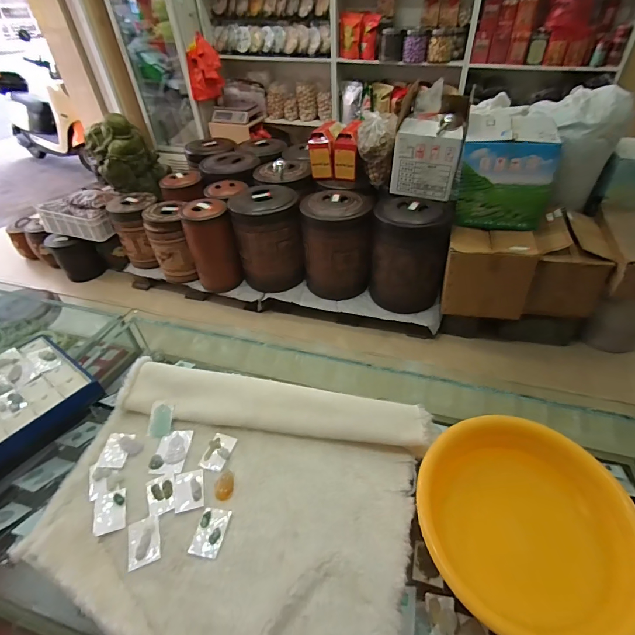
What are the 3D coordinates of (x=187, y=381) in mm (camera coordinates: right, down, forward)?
(-253, 124, 732)

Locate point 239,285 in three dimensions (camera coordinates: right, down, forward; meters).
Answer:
(-0.496, -0.214, 2.373)

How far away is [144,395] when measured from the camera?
72.5 centimetres

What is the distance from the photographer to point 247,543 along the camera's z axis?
55.0 cm

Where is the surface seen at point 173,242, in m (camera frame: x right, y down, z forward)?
(-0.816, -0.439, 2.130)

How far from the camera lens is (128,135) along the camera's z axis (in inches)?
92.02

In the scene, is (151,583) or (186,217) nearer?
(151,583)

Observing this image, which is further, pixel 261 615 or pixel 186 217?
pixel 186 217

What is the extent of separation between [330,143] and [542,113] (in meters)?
1.056

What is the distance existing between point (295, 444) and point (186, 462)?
0.624ft

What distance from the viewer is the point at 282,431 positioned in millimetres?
654

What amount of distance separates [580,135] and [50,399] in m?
2.069

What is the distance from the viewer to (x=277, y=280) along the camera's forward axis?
2.217 metres

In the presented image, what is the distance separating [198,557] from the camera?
541mm

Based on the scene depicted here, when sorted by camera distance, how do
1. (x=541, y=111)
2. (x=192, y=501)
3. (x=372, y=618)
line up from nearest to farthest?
(x=372, y=618)
(x=192, y=501)
(x=541, y=111)

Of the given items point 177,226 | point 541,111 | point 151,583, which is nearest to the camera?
point 151,583

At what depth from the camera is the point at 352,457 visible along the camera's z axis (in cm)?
62.6

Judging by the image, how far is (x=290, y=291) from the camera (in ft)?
7.499

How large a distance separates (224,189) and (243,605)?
2.041 metres

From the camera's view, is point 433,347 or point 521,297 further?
point 433,347

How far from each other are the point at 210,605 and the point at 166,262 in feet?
6.742

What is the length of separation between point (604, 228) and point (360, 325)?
1.294 m

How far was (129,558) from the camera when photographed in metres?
0.542
